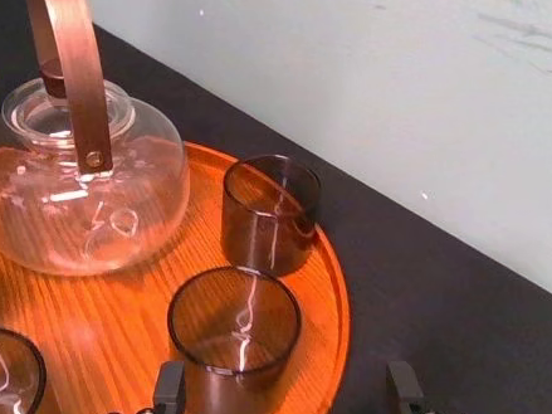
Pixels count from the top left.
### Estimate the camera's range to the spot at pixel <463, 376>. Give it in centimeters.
Its depth is about 29.9 centimeters.

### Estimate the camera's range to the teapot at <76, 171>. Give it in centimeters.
Its depth is about 28.4 centimeters.

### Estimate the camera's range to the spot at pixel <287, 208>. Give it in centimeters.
Its depth is about 36.2 centimeters.

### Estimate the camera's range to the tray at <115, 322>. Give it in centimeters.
Its depth is about 30.0 centimeters.

